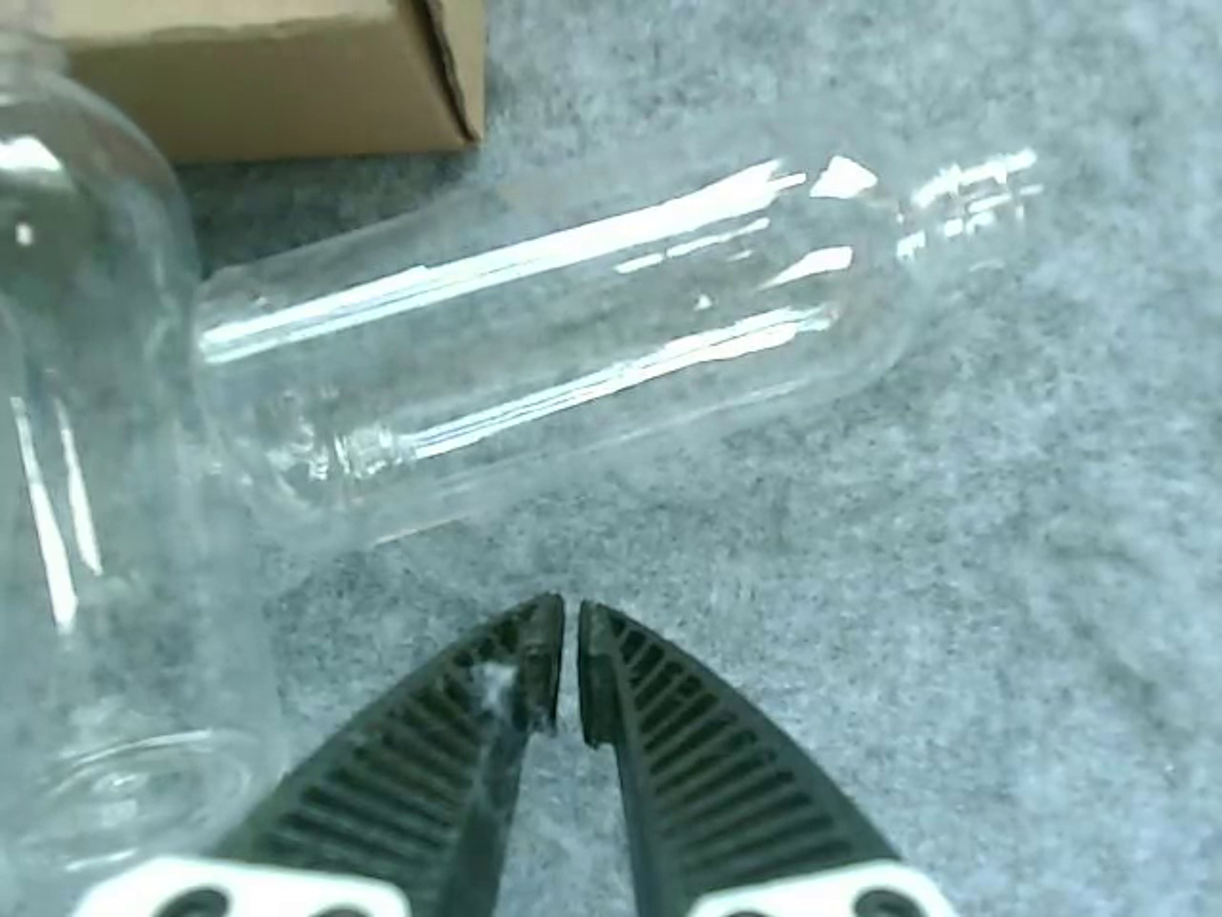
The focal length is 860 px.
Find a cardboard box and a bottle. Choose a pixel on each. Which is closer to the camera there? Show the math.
Cardboard box: pixel (222, 77), depth ~ 11.8 cm
Bottle: pixel (409, 371), depth ~ 14.3 cm
Compare the depths: 11.8 < 14.3
Closer to the camera: cardboard box
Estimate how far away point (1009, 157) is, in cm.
14.3
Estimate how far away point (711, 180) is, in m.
0.145
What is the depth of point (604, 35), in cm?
14.9
